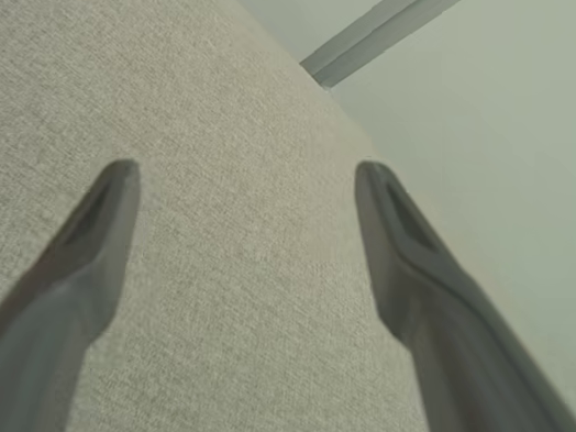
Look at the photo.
Comparing the spot at pixel 18,166 with the spot at pixel 474,190, the object at greater depth is the spot at pixel 474,190.
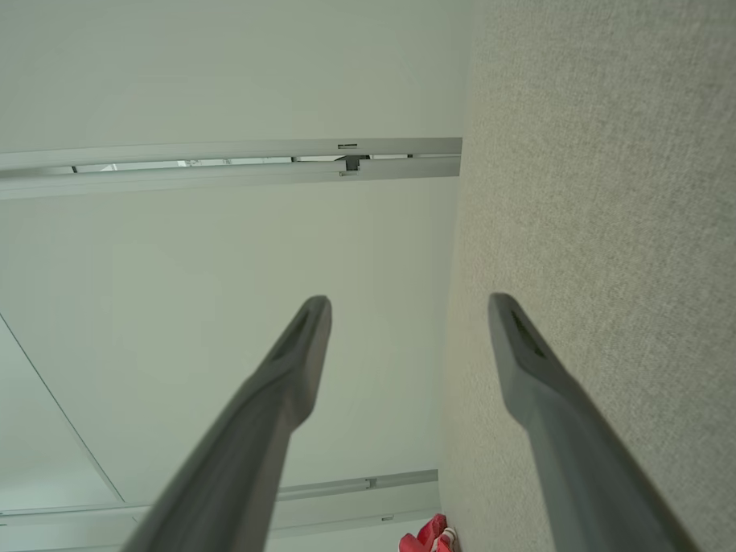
Comparing the spot at pixel 297,68 with the spot at pixel 124,262, the object at greater depth is the spot at pixel 124,262.
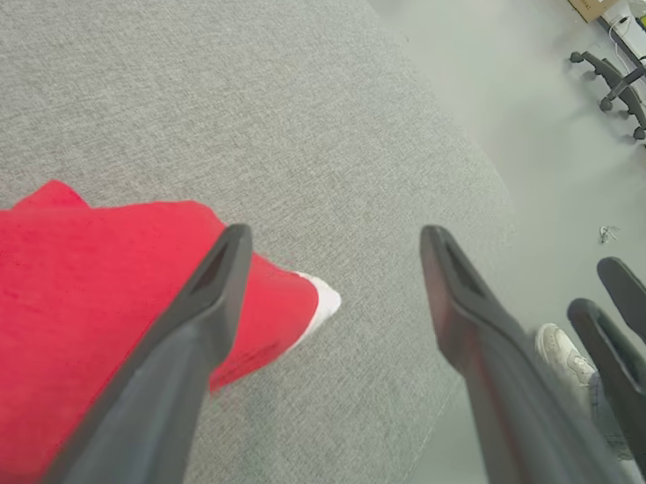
Comparing the spot at pixel 545,203 with the spot at pixel 167,334, the object at greater depth is the spot at pixel 545,203.
